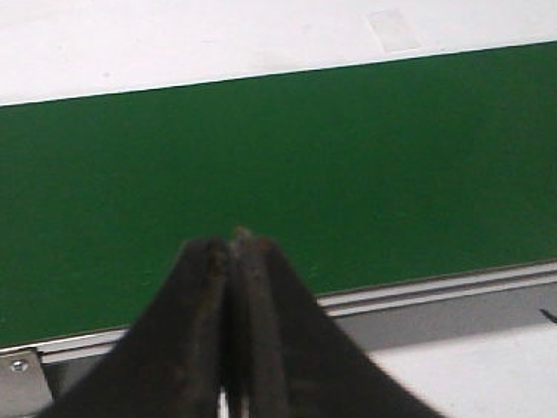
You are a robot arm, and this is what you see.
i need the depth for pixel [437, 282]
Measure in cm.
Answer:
36.8 centimeters
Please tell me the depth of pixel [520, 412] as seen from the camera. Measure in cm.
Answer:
40.7 centimeters
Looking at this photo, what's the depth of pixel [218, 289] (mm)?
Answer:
101 millimeters
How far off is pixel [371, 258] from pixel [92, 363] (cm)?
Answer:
16.0 centimeters
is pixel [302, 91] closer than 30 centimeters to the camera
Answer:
no
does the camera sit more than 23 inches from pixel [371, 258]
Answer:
no
